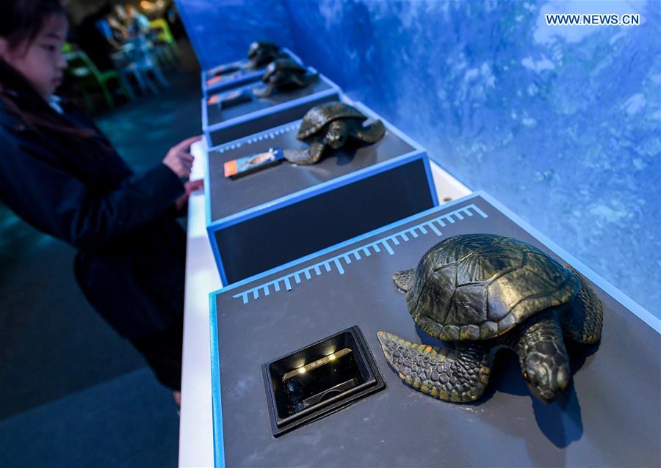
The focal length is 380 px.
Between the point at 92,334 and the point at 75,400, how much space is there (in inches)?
19.9

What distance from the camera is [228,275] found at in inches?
35.9

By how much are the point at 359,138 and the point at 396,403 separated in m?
0.74

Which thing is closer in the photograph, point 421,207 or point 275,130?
point 421,207

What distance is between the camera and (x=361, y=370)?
54 cm

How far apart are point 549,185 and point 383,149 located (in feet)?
1.36

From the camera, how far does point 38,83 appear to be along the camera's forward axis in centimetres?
91

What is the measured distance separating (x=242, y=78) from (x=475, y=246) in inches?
73.3

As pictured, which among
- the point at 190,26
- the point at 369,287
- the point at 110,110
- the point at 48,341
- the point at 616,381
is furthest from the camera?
the point at 110,110

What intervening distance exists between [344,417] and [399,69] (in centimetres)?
132

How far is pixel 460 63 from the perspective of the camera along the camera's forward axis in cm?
109

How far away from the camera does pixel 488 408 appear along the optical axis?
46cm

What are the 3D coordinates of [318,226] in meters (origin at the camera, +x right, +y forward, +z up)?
(-0.03, 0.95, 0.02)

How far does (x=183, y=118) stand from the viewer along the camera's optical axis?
430 centimetres

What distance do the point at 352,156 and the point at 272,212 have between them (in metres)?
0.29

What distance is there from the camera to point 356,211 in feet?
3.18

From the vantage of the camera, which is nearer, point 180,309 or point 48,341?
point 180,309

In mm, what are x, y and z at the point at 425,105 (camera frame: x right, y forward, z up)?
(345, 1392, 464)

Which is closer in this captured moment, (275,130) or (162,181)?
(162,181)

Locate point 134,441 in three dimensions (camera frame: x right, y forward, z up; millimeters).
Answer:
(-638, 1252, -679)

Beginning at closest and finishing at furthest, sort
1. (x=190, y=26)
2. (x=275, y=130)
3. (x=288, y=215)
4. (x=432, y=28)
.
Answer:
(x=288, y=215) → (x=432, y=28) → (x=275, y=130) → (x=190, y=26)

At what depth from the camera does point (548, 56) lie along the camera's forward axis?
0.78m

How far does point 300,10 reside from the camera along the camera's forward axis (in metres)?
2.25
